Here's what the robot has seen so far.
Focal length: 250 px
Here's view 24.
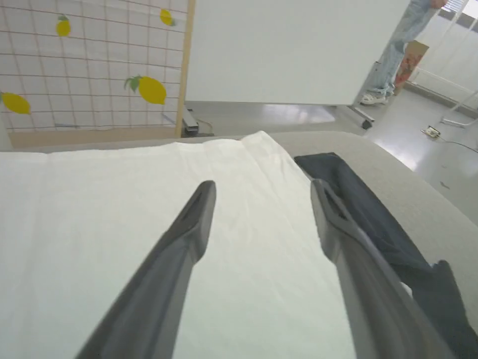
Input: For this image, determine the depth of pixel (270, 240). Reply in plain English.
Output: Depth: 246 millimeters.
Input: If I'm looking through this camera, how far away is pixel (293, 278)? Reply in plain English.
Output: It's about 221 millimeters away.
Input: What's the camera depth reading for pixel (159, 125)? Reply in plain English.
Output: Roughly 854 millimeters from the viewpoint.
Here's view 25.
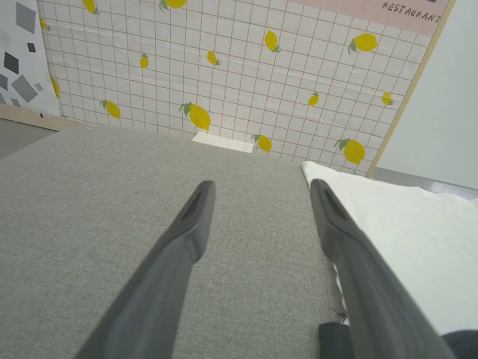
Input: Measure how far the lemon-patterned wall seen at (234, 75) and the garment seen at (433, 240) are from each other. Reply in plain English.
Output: About 737 millimeters, straight-line.
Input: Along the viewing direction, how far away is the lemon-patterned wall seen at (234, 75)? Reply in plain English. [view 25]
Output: 828 millimeters, roughly.
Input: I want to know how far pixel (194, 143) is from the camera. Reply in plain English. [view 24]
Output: Somewhere near 344 millimeters.
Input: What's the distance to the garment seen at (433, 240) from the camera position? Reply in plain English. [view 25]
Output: About 294 millimeters from the camera.
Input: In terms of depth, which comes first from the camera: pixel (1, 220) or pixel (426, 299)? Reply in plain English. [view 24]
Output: Pixel (1, 220) is in front.
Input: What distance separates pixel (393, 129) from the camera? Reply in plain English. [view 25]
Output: The depth is 830 millimeters.
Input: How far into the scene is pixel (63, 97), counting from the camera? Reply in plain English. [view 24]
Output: The camera is 672 millimeters from pixel (63, 97).
